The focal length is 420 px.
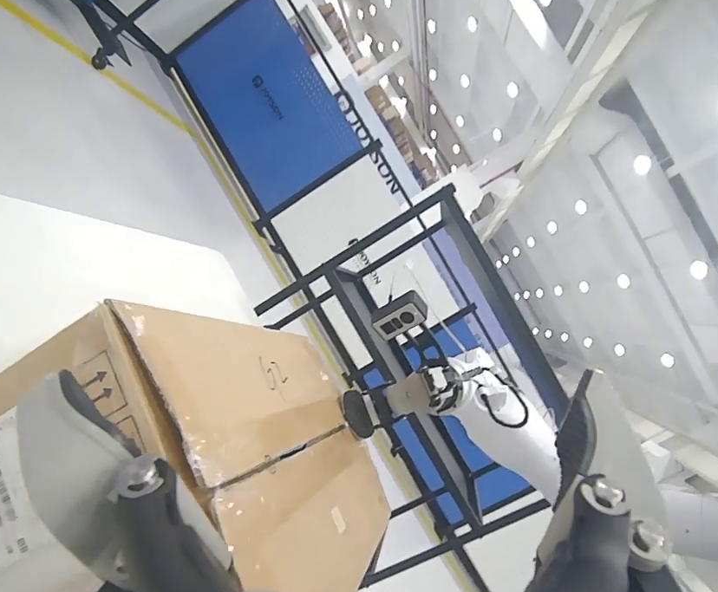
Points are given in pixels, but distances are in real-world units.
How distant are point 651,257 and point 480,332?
3.04m

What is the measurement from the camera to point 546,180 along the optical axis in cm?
581.9

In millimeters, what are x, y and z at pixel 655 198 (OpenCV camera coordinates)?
(3322, -1108, 4589)

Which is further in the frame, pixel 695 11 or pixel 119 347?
pixel 695 11

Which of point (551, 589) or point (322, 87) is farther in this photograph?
point (322, 87)

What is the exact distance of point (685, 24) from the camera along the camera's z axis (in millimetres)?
3882

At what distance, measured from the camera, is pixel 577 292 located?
5.98m

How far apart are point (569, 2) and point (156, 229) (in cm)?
456.7

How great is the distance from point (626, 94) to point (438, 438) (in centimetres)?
518.8

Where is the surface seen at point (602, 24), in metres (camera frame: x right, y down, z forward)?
(2.256, -2.528, 3.964)

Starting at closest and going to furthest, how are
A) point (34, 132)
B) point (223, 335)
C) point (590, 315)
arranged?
point (223, 335) < point (34, 132) < point (590, 315)

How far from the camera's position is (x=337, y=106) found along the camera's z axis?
3.34m

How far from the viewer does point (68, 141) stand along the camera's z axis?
5.966 ft

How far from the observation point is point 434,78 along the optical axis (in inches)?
227.71

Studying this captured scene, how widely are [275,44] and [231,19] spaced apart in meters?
0.42

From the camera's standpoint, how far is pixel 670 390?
5.24 metres

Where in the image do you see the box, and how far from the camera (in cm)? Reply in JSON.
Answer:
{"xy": [231, 413], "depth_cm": 26.1}

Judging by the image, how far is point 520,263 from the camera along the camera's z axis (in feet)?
20.46
